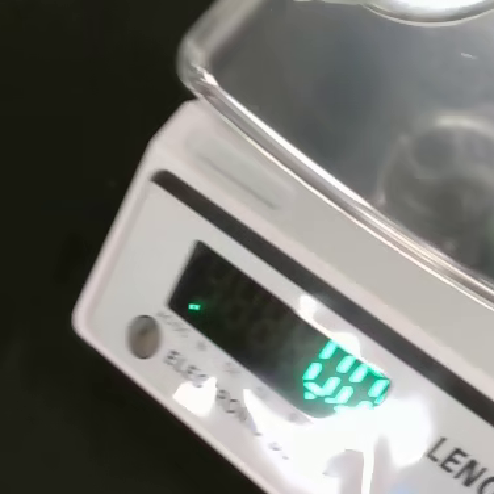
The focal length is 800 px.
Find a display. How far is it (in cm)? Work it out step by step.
Pixel: (248, 322)
Edges: (182, 276), (366, 408)
Span in the image = sqrt((366 - 182)^2 + (408 - 276)^2) = 226 px
Actual span ≈ 7.2 cm
Distance = focal length * actual span / span in the image = 800 * 7.2 / 226 = 25.5 cm
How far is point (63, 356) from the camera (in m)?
0.295
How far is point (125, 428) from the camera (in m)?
0.282
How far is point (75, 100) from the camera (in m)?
0.332
